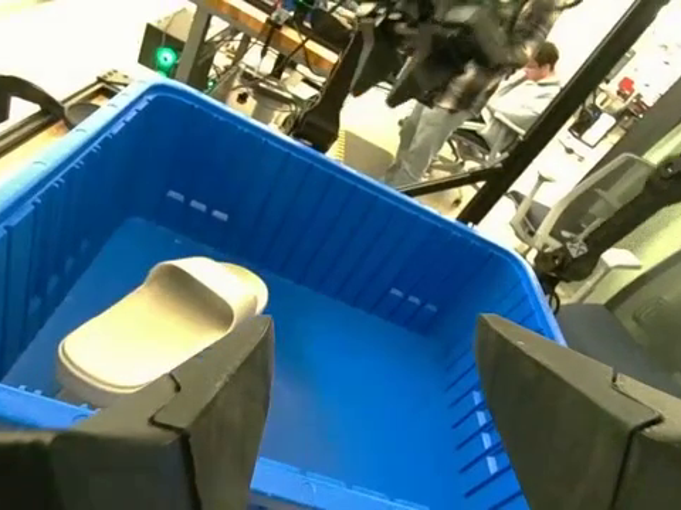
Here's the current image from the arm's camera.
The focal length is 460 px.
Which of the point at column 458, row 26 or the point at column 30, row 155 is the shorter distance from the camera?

Out of the point at column 458, row 26 and the point at column 30, row 155, closest to the camera is the point at column 458, row 26.

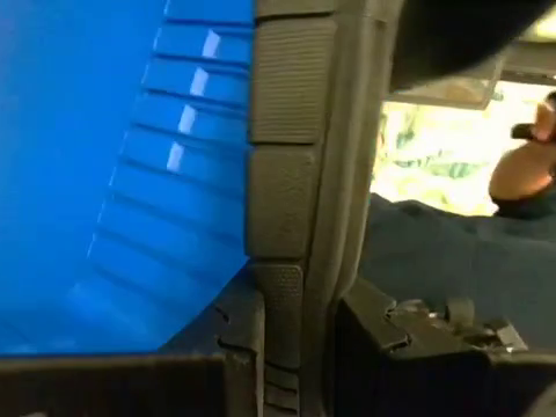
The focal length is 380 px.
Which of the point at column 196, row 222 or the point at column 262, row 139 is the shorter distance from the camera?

Out of the point at column 196, row 222 and the point at column 262, row 139, closest to the camera is the point at column 262, row 139.

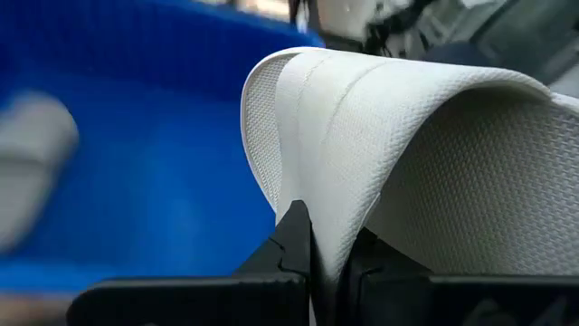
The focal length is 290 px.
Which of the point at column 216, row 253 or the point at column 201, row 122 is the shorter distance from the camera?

Out of the point at column 216, row 253 and the point at column 201, row 122, closest to the camera is the point at column 216, row 253.

